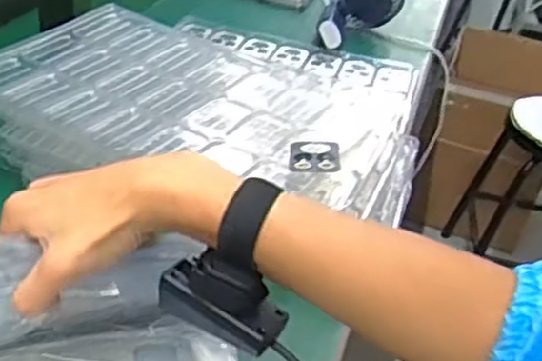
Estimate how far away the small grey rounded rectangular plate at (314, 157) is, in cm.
56.0
